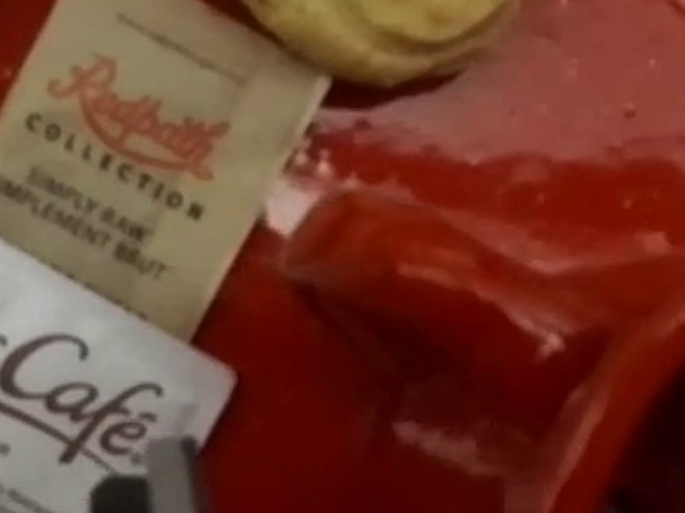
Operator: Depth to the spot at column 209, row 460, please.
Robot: 7.7 in from the camera.
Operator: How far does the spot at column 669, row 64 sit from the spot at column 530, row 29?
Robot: approx 0.9 in
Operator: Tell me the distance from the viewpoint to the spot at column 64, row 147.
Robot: It's roughly 7.6 in from the lens.
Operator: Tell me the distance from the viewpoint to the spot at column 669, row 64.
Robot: 8.4 in.
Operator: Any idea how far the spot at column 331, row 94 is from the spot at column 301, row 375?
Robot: Around 1.7 in.
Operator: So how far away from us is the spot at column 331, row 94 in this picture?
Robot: I'd say 8.0 in.
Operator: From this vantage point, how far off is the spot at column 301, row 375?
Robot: Estimated at 7.9 in.
